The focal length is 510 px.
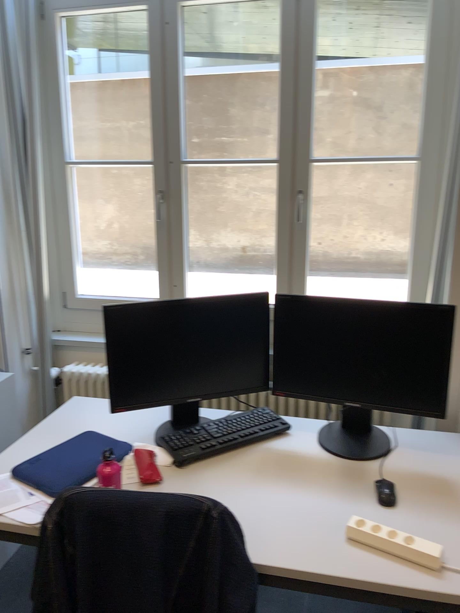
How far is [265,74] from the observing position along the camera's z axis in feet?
13.3

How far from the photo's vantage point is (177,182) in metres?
2.52

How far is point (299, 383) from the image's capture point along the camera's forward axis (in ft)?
5.73

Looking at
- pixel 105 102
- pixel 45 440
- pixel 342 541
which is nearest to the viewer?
pixel 342 541

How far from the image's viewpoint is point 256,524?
134 cm

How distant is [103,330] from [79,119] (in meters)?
2.00

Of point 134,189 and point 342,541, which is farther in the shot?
point 134,189

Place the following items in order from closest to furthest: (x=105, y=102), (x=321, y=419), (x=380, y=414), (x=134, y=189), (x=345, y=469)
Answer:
1. (x=345, y=469)
2. (x=380, y=414)
3. (x=321, y=419)
4. (x=105, y=102)
5. (x=134, y=189)

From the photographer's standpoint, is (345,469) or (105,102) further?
(105,102)

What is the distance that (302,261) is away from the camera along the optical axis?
252cm

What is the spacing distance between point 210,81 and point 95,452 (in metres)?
3.48

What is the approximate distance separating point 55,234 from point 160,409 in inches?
46.9

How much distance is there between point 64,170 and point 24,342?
3.00 feet

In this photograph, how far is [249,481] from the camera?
5.04ft

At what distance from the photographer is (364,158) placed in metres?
2.19

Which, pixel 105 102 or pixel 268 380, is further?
pixel 105 102

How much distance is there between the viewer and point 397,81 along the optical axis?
3926 mm

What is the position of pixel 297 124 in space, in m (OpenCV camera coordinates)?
(0.31, -0.80, 2.33)

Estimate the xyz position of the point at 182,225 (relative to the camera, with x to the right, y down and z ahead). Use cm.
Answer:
(-24, -38, 257)

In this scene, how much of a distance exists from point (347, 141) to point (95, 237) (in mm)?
2413

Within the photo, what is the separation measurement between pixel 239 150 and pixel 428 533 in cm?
352

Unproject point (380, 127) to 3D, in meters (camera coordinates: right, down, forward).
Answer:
(1.20, -1.37, 4.02)

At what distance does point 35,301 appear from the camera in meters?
2.49
